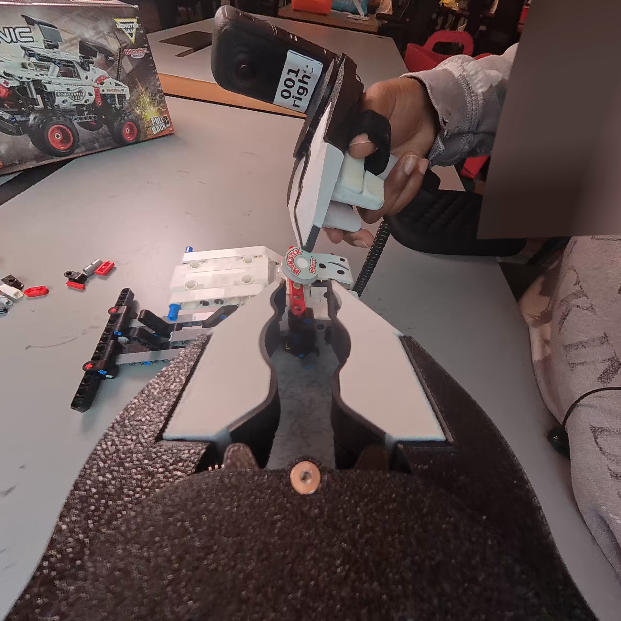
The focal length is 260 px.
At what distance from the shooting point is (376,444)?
66 millimetres

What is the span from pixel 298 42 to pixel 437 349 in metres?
0.270

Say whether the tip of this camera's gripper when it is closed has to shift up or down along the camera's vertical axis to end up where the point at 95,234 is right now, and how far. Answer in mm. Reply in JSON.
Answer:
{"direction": "up", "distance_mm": 67}

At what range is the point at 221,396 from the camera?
7.3cm

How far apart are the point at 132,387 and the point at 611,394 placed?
31.9cm

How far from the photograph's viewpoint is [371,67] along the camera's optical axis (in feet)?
2.596

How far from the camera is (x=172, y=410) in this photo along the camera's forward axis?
69mm

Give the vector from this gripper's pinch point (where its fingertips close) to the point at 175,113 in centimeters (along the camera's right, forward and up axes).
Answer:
(-25.7, 34.5, 36.1)

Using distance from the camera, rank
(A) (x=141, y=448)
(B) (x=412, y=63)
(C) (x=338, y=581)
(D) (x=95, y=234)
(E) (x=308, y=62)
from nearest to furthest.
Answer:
(C) (x=338, y=581)
(A) (x=141, y=448)
(E) (x=308, y=62)
(D) (x=95, y=234)
(B) (x=412, y=63)

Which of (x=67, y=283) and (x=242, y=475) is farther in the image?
(x=67, y=283)

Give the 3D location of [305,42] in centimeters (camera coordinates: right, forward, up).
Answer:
(-0.4, 19.9, 20.5)

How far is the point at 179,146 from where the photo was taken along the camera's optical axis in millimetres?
421

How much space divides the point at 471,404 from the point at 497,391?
0.190 metres

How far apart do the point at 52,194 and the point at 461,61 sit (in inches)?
17.95

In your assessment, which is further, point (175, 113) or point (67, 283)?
point (175, 113)

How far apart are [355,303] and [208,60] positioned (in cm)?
83.1

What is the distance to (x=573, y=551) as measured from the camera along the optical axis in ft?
0.518

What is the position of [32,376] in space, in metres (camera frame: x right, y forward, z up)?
(-0.199, 0.186, -0.048)

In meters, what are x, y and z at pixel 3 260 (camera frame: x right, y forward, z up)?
(-0.289, 0.245, 0.047)

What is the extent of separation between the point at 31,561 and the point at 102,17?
0.522m

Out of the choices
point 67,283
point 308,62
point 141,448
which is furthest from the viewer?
point 67,283

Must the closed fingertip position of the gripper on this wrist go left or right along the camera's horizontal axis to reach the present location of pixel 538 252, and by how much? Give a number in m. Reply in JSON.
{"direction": "right", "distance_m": 0.572}

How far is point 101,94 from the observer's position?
0.346 metres

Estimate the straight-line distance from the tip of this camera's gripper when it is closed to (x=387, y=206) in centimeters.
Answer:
12.3

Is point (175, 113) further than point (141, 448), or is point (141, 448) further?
point (175, 113)

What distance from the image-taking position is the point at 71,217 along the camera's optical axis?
29.2cm

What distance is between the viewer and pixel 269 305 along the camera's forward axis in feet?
0.368
